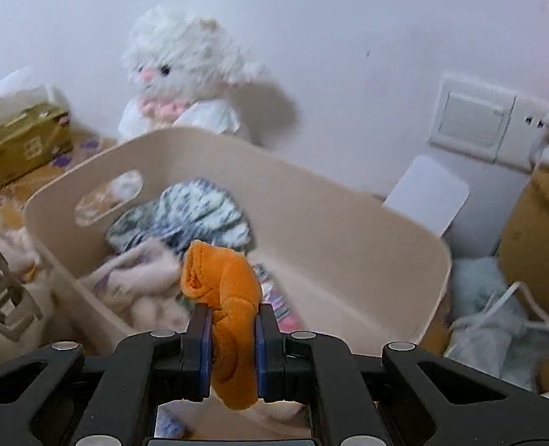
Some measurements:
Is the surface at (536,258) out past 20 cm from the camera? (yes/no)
yes
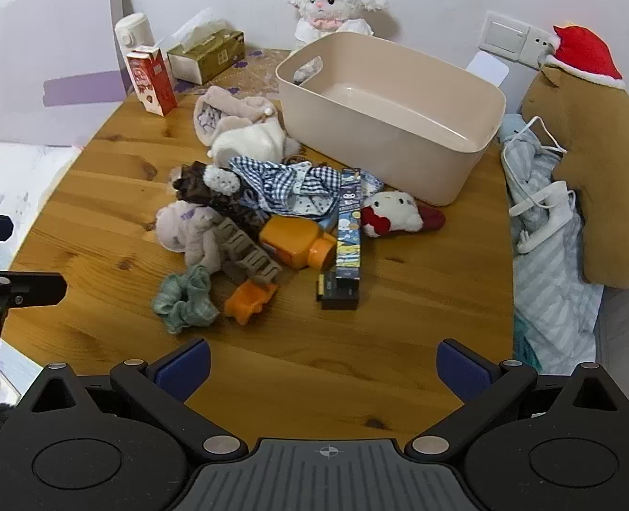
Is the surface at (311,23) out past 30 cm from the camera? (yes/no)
yes
